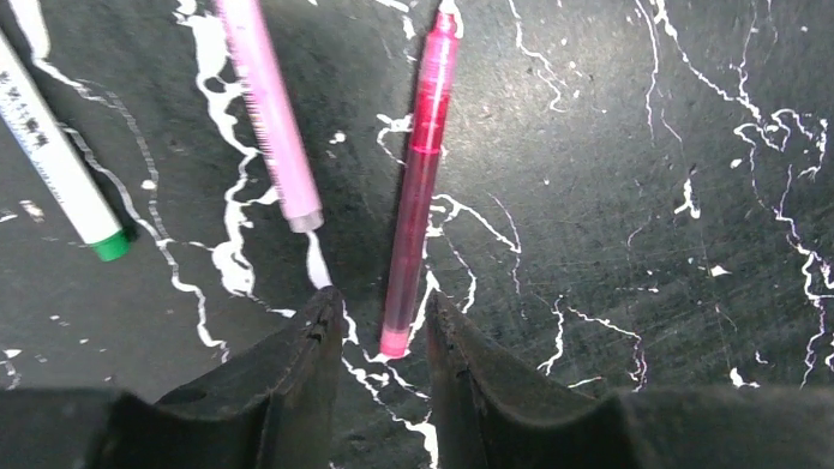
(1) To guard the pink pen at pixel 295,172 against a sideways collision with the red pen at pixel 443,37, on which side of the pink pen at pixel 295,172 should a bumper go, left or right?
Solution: right
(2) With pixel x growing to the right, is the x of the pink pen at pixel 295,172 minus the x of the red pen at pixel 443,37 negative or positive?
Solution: negative
